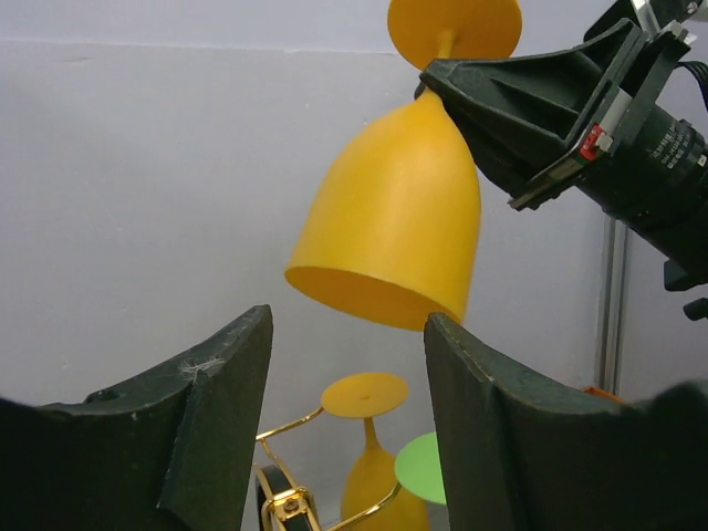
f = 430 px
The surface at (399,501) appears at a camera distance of 36.2 centimetres.
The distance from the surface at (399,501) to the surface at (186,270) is 30.1 centimetres.
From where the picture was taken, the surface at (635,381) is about 71.9 centimetres away.
